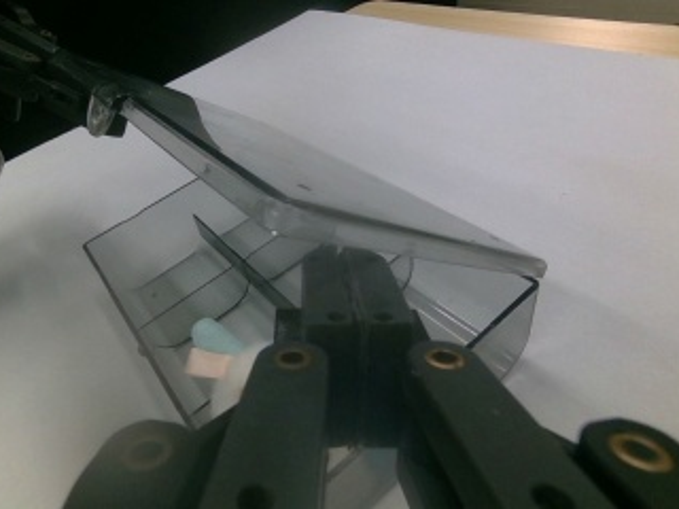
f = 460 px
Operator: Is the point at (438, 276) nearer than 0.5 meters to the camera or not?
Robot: yes
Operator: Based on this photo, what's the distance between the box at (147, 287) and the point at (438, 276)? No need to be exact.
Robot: 0.17 meters
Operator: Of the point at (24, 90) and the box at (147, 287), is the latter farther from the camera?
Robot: yes
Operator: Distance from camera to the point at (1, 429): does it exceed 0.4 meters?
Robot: no
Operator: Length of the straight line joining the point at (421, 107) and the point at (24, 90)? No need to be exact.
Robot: 0.26 meters
